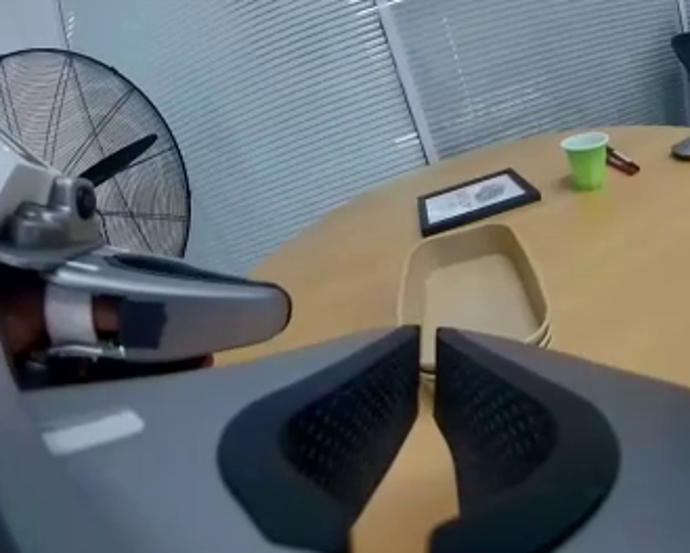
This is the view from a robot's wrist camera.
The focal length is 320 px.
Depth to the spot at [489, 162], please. 642 millimeters
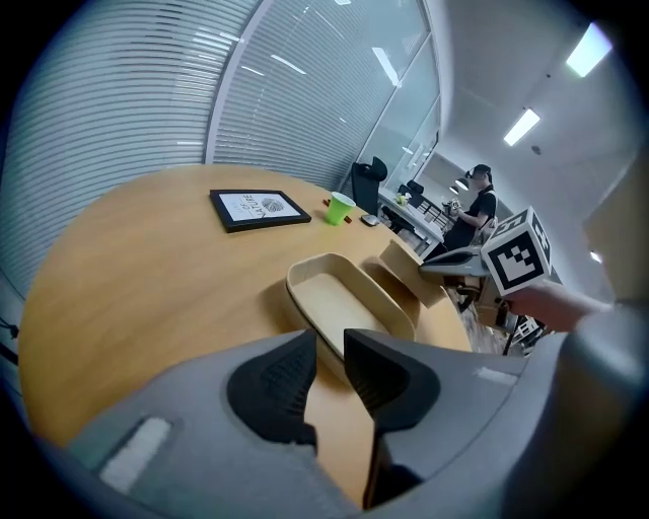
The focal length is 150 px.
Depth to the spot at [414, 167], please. 2594 millimeters
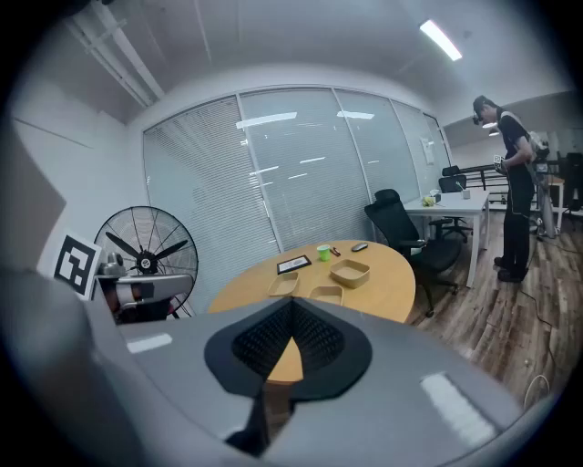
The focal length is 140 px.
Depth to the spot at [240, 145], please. 1078 millimeters
